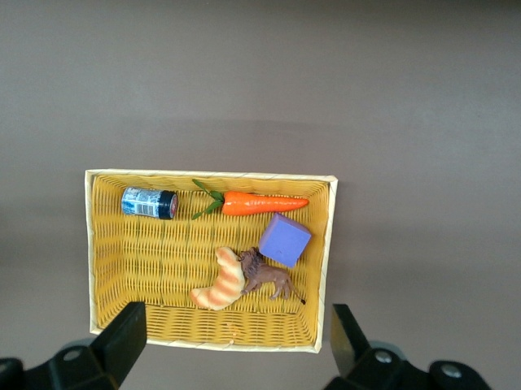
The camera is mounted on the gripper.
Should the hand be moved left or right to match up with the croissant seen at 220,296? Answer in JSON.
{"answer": "left"}

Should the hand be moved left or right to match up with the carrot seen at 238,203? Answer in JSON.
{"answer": "left"}

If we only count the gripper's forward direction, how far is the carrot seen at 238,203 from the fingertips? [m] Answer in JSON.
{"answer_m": 0.351}

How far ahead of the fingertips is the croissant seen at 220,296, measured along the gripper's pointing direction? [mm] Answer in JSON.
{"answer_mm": 355}

